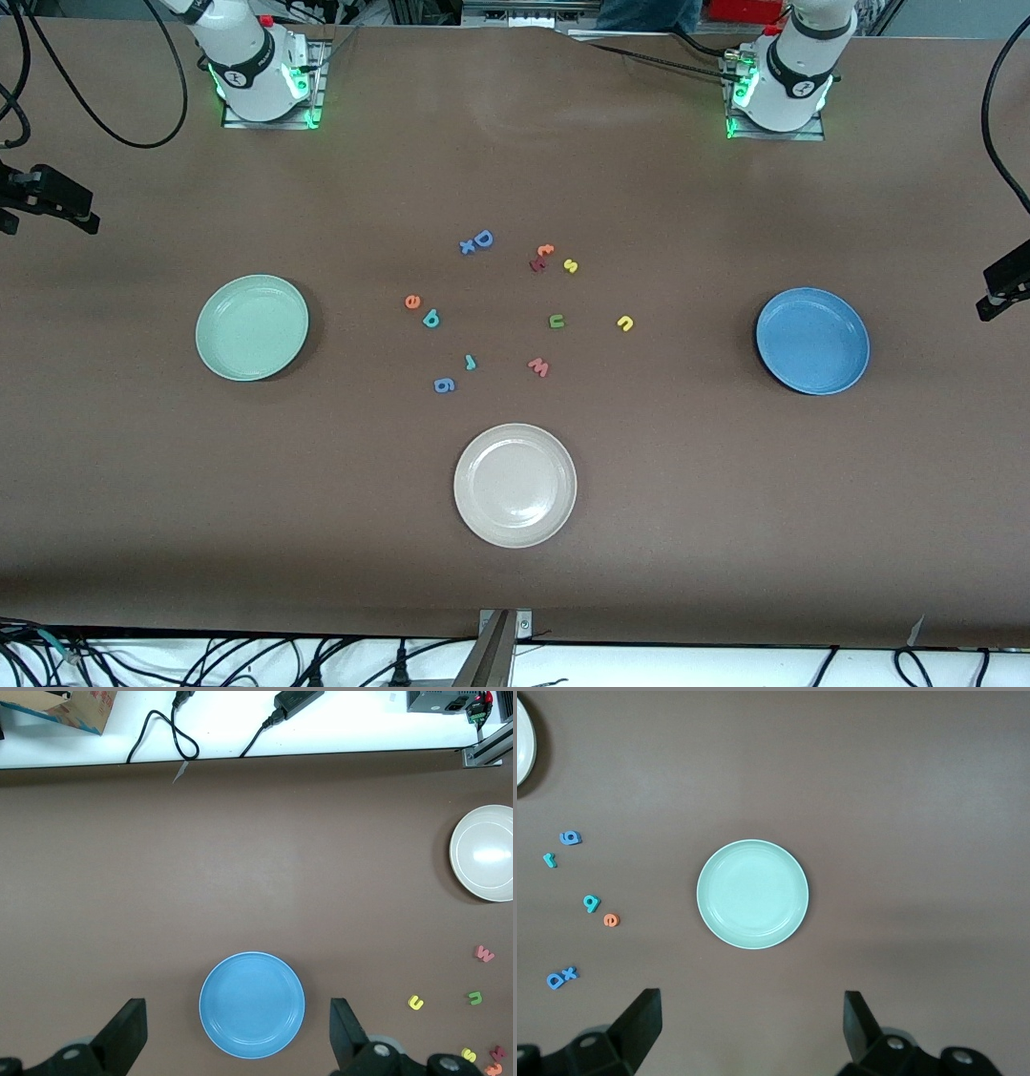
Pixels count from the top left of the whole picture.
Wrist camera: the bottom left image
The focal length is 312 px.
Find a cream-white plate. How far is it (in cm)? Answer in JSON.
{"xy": [484, 850], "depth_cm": 64.0}
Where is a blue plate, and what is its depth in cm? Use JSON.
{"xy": [251, 1004], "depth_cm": 59.9}
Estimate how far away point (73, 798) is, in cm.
61.2
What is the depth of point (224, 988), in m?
0.60
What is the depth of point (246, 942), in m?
0.61
